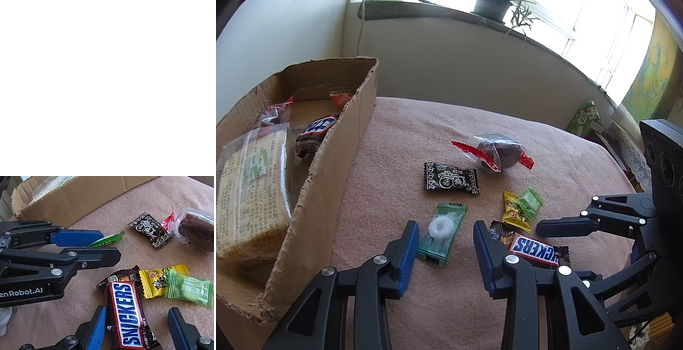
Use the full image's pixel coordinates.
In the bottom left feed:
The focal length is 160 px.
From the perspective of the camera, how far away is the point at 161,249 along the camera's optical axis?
0.491 feet

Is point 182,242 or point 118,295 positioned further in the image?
point 182,242

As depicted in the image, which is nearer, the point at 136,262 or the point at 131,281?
the point at 131,281

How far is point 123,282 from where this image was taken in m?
0.123

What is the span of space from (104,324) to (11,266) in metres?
0.075

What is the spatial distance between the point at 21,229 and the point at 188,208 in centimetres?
19.8

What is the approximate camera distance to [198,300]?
0.346 feet

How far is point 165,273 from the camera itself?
12.3cm

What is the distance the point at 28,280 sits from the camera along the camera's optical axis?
0.078 meters

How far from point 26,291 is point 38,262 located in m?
0.027

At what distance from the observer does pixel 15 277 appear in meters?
0.077

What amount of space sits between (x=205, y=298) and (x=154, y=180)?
8.38 inches

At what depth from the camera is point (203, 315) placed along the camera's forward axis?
103mm

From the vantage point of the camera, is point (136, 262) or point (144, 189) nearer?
point (136, 262)

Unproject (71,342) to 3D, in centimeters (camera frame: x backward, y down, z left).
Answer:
(-7.4, 4.2, 2.1)

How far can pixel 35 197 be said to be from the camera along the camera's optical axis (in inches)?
8.46

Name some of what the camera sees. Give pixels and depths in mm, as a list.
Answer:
- green mint candy [106,240]: 165 mm
- cardboard box [95,189]: 188 mm
- black candy [151,230]: 155 mm
- yellow candy [154,282]: 120 mm
- wrapped dark cake [203,232]: 116 mm

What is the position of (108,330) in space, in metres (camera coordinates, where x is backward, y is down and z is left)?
(-0.115, 0.053, 0.001)
